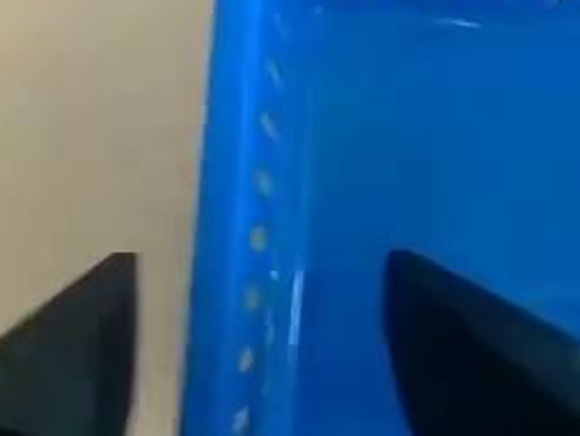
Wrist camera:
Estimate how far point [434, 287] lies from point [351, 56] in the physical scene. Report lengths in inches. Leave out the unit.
2.4
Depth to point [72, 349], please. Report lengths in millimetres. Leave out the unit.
73
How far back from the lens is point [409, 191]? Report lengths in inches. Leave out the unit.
5.6
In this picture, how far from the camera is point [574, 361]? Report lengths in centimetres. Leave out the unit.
7.9
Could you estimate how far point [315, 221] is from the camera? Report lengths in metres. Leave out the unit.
0.141
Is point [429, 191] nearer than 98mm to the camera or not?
Nope
